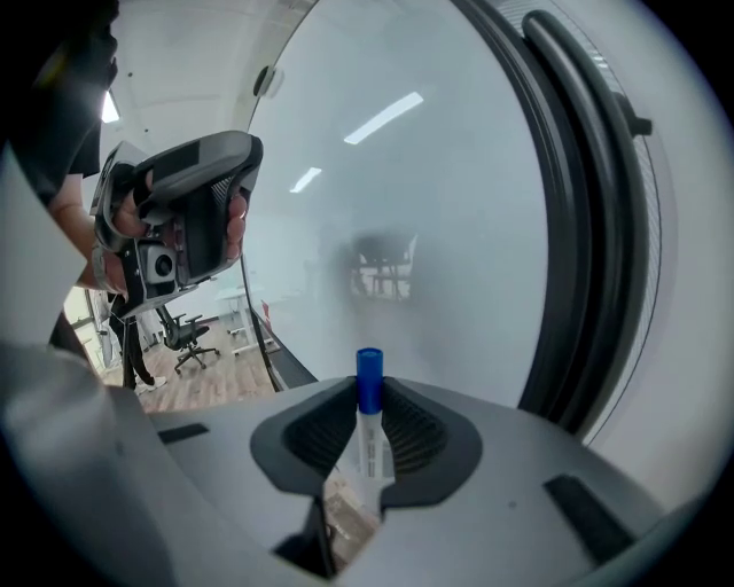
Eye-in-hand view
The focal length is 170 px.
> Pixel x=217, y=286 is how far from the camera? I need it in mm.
3153 mm
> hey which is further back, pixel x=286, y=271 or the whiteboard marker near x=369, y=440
pixel x=286, y=271
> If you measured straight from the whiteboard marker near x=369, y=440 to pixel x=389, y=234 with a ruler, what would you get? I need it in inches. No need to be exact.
6 in
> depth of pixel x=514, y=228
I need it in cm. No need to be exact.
6 cm
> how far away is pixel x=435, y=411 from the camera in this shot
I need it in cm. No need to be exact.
6 cm
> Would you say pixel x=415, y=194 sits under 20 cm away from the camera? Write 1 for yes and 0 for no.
1
